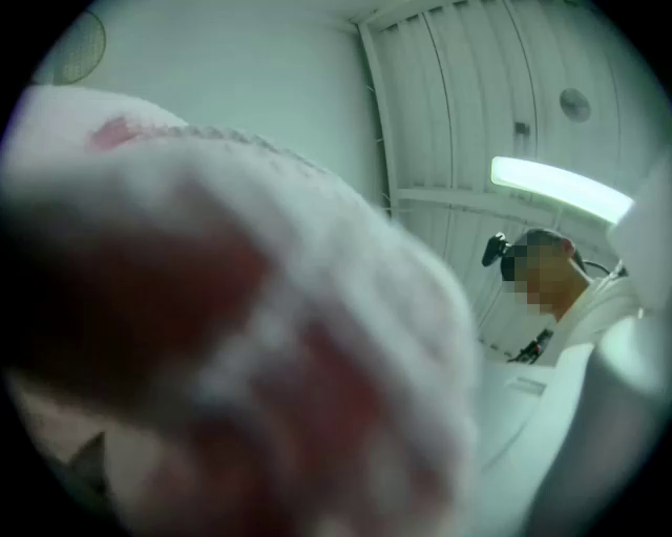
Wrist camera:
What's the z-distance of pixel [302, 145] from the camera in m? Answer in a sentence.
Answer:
Pixel [302, 145] has a depth from the camera of 1.1 meters.
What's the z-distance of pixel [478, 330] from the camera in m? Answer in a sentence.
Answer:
Pixel [478, 330] has a depth from the camera of 1.8 meters.
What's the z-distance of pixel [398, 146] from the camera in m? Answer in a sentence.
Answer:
Pixel [398, 146] has a depth from the camera of 1.5 meters.
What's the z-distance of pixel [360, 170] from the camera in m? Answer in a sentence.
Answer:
Pixel [360, 170] has a depth from the camera of 1.6 meters.
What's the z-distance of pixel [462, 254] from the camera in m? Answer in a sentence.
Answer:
Pixel [462, 254] has a depth from the camera of 1.6 meters.
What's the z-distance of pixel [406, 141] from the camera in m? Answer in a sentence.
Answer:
Pixel [406, 141] has a depth from the camera of 1.4 meters.
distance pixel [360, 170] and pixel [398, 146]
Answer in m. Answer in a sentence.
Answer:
The distance from pixel [360, 170] to pixel [398, 146] is 0.5 meters.
